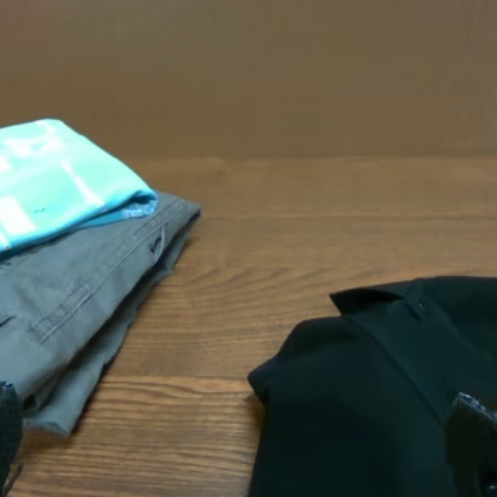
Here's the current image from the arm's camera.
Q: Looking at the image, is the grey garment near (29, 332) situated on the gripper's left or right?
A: left
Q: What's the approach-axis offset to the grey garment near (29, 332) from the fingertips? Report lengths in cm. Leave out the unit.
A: 12.6
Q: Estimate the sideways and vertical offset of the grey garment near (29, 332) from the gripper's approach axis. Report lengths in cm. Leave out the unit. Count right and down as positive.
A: -11.2, 7.4
